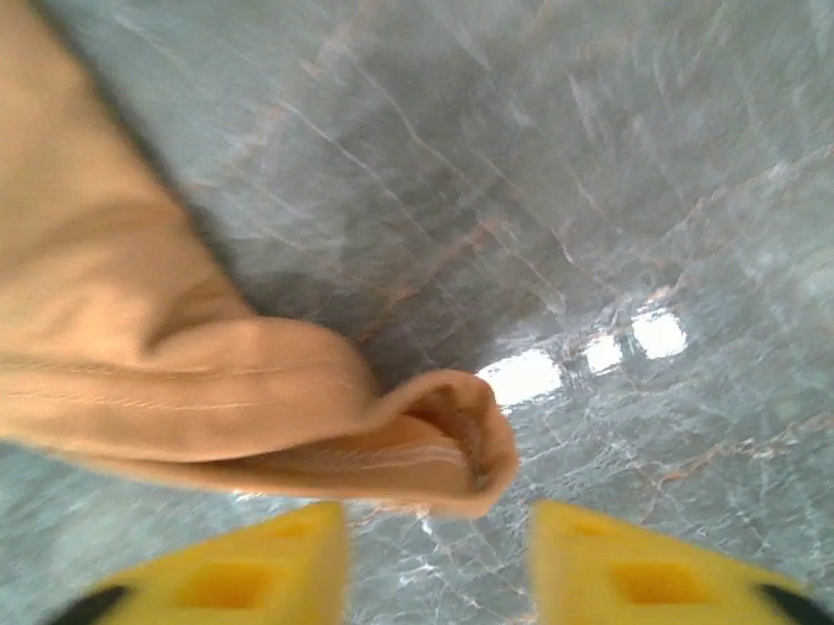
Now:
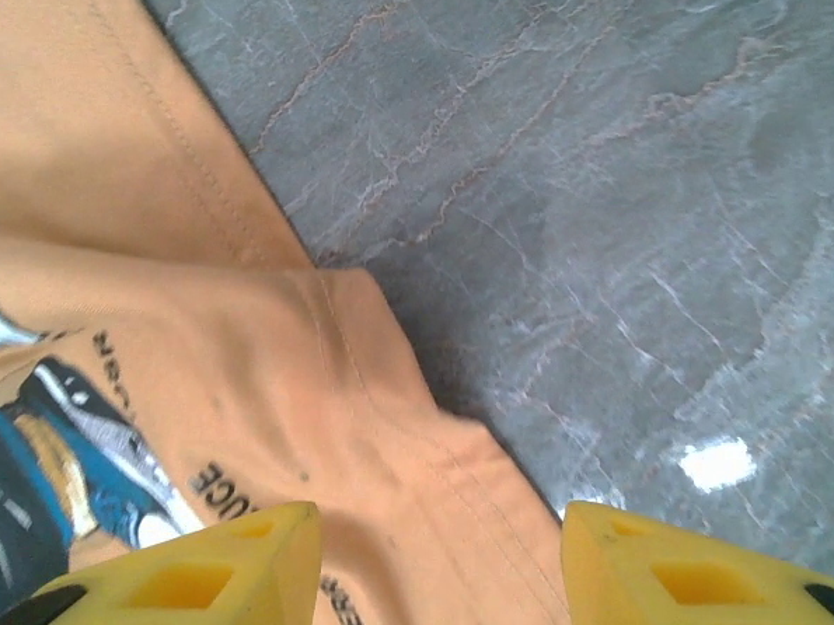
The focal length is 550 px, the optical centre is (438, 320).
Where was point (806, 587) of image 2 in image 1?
on the gripper
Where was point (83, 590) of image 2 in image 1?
on the gripper
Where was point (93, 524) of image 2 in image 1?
out of view
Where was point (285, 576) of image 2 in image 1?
on the gripper
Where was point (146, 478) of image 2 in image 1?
out of view
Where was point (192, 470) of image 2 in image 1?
out of view
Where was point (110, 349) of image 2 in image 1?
out of view
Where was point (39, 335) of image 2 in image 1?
out of view
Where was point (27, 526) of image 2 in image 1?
out of view
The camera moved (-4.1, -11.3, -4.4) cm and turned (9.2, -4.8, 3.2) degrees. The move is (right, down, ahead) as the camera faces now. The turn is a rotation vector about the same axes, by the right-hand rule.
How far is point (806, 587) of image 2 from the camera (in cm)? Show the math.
Match in image 1: it moves with the camera, so can't triangulate
Depth by eye ≈ 6.2 cm
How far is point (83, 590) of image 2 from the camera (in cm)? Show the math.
Match in image 1: it moves with the camera, so can't triangulate
Depth by eye ≈ 6.3 cm
